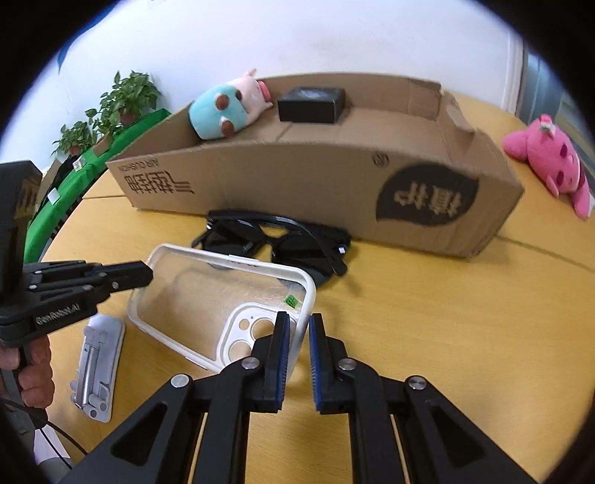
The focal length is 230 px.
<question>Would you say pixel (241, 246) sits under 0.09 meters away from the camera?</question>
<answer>no</answer>
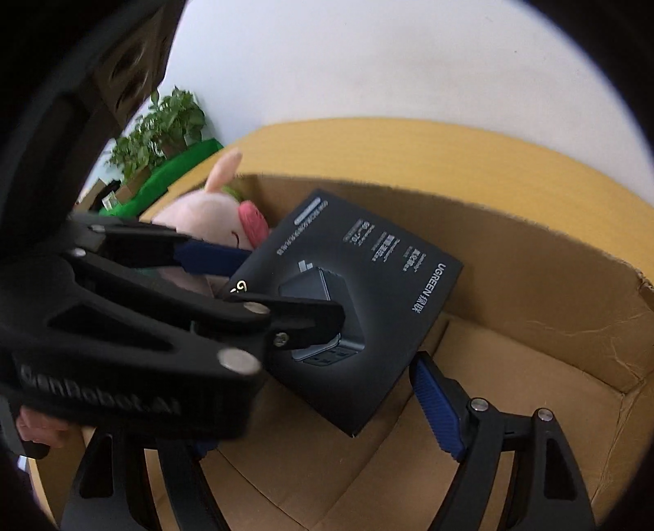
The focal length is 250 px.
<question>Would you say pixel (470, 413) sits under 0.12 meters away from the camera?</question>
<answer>yes</answer>
